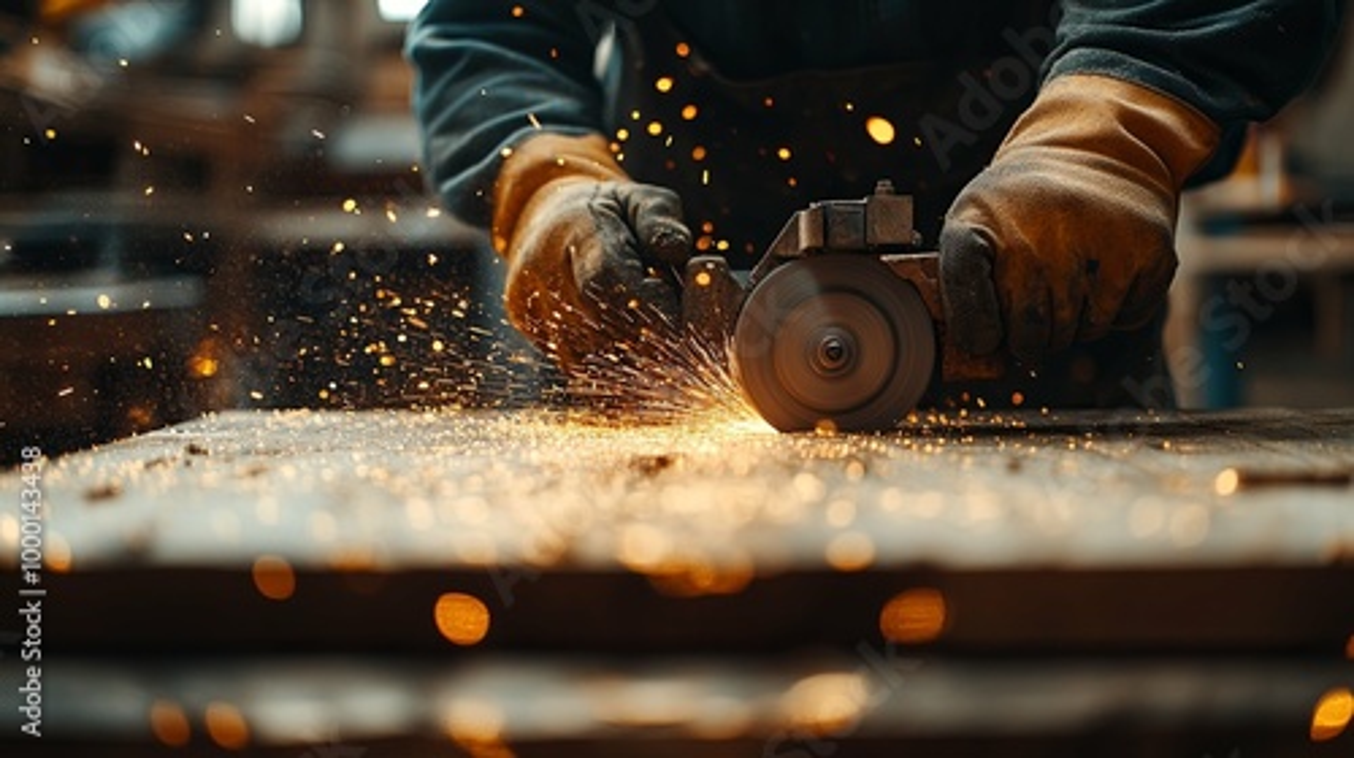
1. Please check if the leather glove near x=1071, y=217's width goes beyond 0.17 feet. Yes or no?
yes
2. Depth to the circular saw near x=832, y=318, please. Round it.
approx. 4 feet
